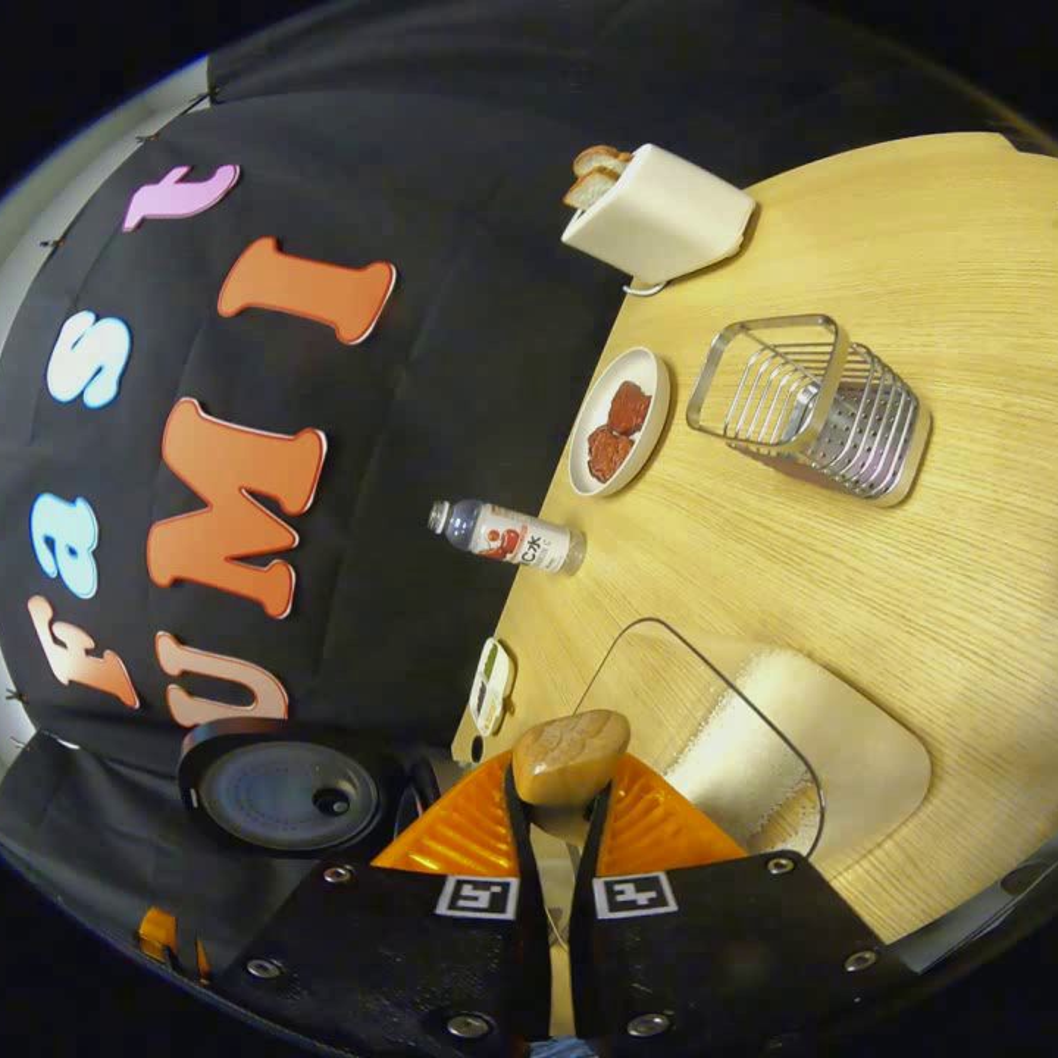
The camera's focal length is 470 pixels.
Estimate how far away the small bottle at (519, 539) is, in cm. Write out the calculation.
Real size ≈ 18.7 cm
Edge pixels: (431, 514), (582, 558)
Apparent size = √((582 - 431)² + (558 - 514)²) = 157 px
Depth = focal length · real size / apparent size = 470 · 18.7 / 157 = 56.0 cm
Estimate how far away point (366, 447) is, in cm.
68.2
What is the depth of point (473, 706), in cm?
81.6
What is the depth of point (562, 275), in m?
0.66
